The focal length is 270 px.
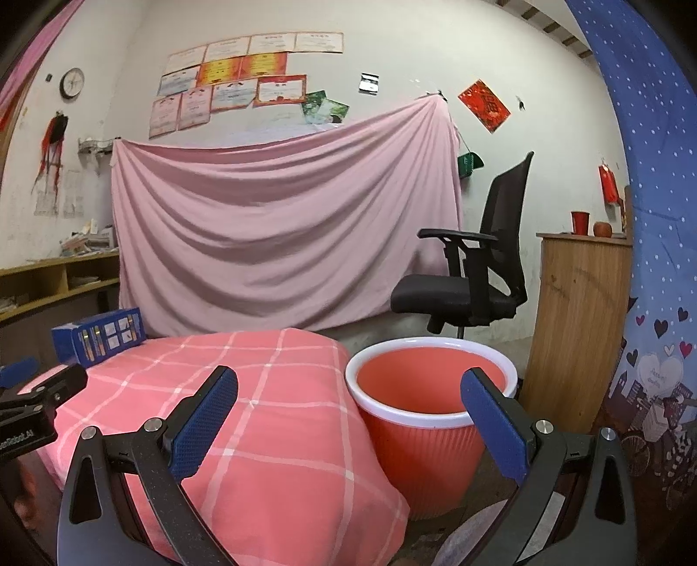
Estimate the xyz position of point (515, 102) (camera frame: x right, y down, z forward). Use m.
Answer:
(1.191, -1.324, 1.244)

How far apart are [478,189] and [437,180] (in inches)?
12.12

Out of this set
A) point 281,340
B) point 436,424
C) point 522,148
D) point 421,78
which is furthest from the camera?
point 522,148

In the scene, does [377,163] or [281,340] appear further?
[377,163]

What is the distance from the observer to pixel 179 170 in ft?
3.336

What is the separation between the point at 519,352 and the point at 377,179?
127.9 centimetres

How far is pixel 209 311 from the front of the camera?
1.154m

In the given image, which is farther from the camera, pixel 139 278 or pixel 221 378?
pixel 139 278

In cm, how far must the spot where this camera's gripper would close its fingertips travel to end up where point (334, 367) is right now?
26.2

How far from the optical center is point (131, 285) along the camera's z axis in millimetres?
994

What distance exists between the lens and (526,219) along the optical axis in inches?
54.77

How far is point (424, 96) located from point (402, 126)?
0.296 m

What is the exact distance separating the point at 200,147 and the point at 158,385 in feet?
3.942

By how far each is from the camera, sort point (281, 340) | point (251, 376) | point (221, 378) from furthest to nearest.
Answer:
point (281, 340)
point (251, 376)
point (221, 378)

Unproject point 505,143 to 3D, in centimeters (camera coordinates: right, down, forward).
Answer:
(100.9, -93.5, 128.6)

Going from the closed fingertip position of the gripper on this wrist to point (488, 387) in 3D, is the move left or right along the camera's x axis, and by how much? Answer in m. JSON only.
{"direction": "right", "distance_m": 0.053}

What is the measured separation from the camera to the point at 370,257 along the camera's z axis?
1.228 meters

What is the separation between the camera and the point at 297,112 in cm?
112.2

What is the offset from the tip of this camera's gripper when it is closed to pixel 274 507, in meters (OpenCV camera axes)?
(-0.050, 0.111, 0.003)

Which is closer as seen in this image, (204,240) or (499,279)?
(204,240)

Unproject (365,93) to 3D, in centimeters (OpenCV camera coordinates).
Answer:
(10.2, -105.2, 114.3)

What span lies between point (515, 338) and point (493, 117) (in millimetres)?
1465

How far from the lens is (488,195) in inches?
39.04

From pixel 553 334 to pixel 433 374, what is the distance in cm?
48.3

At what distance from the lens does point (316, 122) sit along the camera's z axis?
3.759 feet

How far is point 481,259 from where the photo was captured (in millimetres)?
645

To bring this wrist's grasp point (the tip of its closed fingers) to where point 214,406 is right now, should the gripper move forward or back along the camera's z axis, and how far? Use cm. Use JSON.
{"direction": "back", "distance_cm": 4.6}
